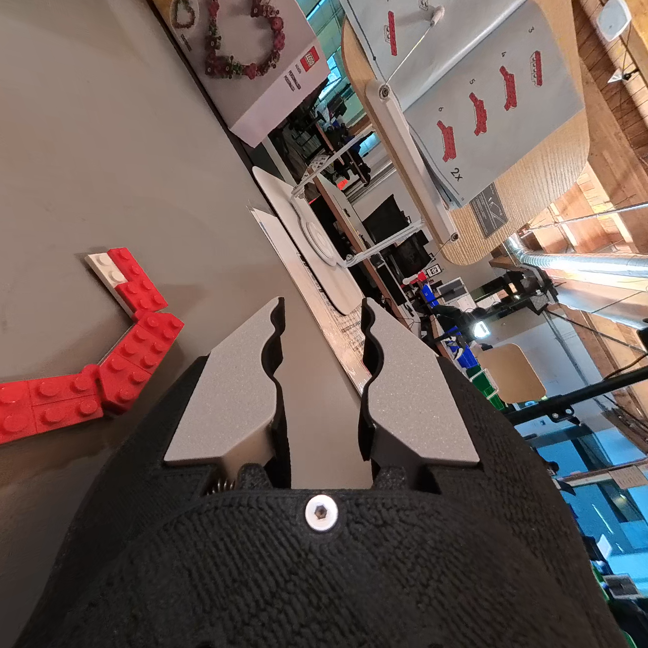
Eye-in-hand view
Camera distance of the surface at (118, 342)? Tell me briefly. About 11 centimeters.
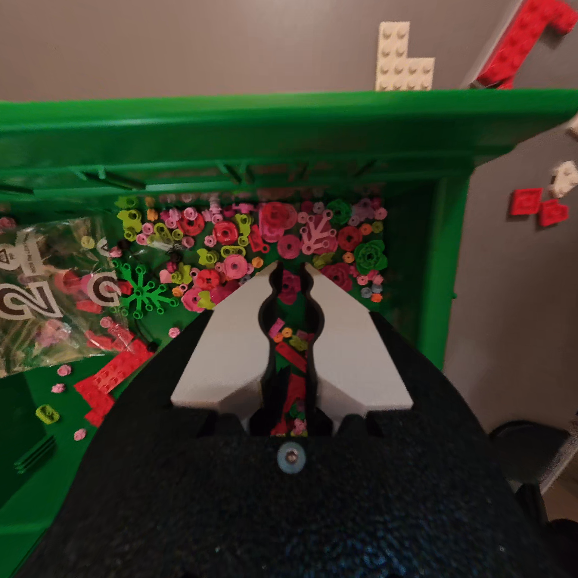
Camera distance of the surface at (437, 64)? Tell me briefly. About 14 centimeters.
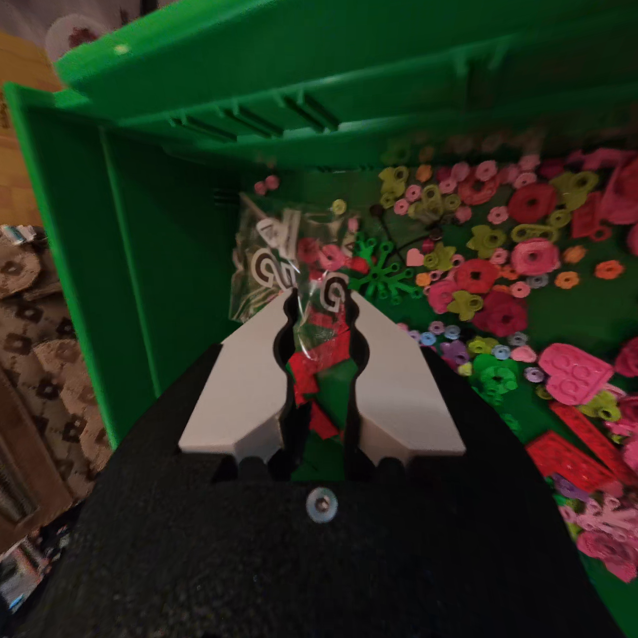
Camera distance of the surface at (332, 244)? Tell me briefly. About 15 centimeters.
